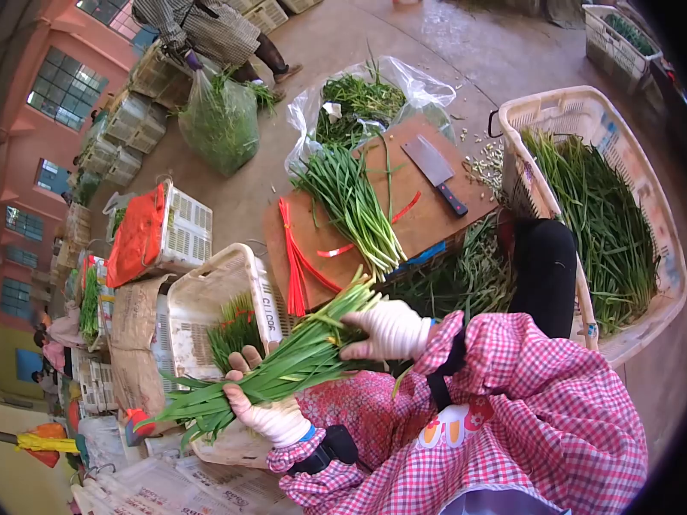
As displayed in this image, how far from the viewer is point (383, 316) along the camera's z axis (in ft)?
1.132

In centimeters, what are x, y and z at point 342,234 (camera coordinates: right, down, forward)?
(-0.3, -6.1, 69.6)

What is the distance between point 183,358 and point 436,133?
1161mm

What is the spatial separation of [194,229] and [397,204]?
3.663 ft

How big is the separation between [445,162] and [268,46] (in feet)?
4.765

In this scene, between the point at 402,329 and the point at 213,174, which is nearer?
the point at 402,329

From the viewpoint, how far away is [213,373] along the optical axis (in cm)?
90.1

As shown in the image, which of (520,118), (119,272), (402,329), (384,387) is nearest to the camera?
(402,329)

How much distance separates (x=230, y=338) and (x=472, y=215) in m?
0.930

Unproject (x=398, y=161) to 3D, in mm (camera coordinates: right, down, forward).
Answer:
(157, -264, 693)

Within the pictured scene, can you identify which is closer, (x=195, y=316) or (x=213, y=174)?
(x=195, y=316)

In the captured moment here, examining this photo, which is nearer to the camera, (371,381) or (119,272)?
(371,381)

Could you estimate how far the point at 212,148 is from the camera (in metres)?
1.350

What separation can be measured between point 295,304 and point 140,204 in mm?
1239

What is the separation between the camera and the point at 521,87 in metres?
0.931

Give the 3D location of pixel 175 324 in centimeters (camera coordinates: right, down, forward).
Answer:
(-66.7, 27.9, 88.4)

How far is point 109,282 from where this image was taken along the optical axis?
1.143 m

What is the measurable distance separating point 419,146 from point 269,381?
2.200 ft

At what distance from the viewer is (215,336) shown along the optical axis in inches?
38.11

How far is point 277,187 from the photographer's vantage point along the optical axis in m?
1.311

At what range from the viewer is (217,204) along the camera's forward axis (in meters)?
1.525

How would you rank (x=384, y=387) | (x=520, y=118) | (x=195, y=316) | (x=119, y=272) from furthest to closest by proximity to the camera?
(x=119, y=272), (x=195, y=316), (x=520, y=118), (x=384, y=387)

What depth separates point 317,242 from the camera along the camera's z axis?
2.402ft
